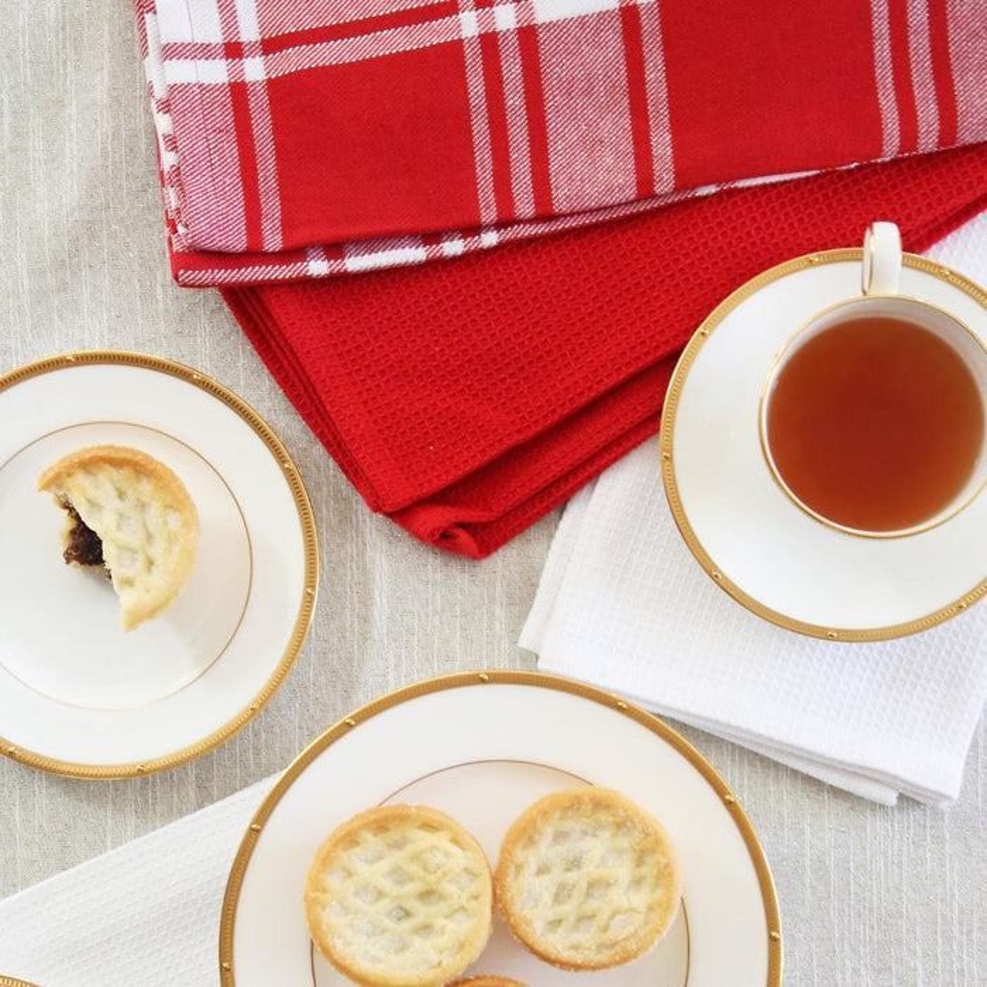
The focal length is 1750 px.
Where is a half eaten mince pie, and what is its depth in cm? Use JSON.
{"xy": [127, 525], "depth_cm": 66.0}
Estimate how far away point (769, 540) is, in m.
0.65
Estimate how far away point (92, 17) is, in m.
0.69
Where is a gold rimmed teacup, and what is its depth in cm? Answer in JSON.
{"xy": [894, 339], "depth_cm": 62.7}
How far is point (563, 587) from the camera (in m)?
0.68
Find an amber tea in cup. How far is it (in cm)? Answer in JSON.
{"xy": [876, 425], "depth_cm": 63.6}
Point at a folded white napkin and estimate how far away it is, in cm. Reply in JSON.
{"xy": [745, 657], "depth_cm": 67.9}
